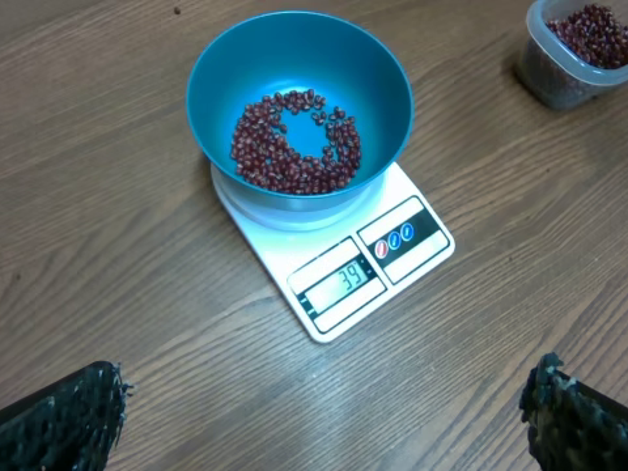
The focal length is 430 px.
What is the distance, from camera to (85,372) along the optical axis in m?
0.09

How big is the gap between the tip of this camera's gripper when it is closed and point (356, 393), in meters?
0.26

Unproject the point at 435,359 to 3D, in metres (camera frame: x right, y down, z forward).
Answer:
(0.101, 0.103, 0.350)

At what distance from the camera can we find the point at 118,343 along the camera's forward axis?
1.117 ft

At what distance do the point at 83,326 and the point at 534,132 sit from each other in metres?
0.47

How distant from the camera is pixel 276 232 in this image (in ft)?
1.17

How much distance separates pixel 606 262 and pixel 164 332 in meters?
0.41

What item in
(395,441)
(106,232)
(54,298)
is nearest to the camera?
(395,441)

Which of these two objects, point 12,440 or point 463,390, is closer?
point 12,440

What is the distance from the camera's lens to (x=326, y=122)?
0.38 metres

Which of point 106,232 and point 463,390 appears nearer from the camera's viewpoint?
point 463,390

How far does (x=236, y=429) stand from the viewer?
12.69 inches

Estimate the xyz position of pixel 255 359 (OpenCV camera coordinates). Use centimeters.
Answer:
(-4.6, 9.9, 34.2)

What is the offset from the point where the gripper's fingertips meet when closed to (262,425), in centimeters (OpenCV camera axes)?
(-4.2, 11.1, 22.9)

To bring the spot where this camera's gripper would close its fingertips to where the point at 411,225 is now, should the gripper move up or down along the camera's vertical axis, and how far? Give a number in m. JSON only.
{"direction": "up", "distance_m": 0.043}

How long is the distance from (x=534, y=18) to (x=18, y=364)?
1.775ft

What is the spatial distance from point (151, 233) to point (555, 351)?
36.6 centimetres

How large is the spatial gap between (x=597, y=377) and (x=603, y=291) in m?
0.08

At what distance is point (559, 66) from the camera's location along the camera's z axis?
15.32 inches

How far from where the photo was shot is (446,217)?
0.40 m

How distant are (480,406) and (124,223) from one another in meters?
0.34

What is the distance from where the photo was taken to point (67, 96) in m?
0.42

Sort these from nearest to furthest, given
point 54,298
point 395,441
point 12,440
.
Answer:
point 12,440 < point 395,441 < point 54,298

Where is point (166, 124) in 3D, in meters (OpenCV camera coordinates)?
(-0.142, -0.107, 0.416)

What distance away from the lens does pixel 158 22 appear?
1.513ft

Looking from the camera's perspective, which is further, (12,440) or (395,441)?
(395,441)

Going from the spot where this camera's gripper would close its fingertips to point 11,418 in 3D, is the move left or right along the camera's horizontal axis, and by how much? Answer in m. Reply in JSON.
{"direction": "left", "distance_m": 0.051}
